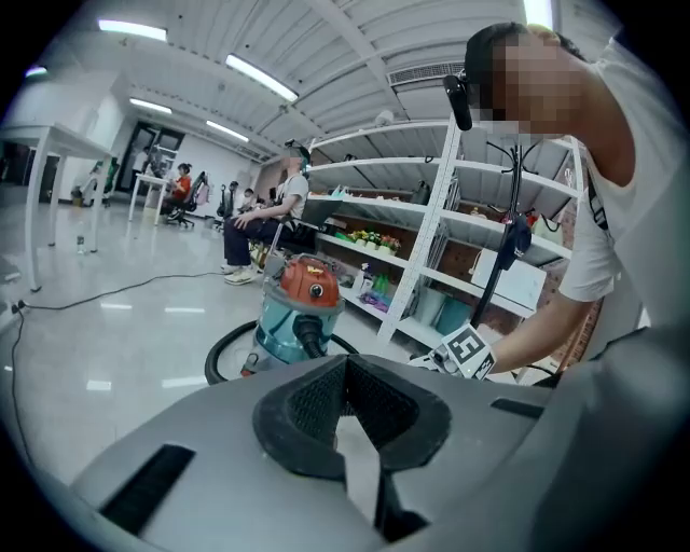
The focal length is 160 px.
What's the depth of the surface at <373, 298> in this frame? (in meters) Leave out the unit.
1.355
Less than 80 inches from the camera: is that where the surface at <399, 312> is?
yes
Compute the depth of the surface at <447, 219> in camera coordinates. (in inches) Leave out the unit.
40.5
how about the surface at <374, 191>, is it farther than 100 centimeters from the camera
yes
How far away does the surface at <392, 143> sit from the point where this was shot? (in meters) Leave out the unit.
1.547
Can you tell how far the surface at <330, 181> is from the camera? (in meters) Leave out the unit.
2.300
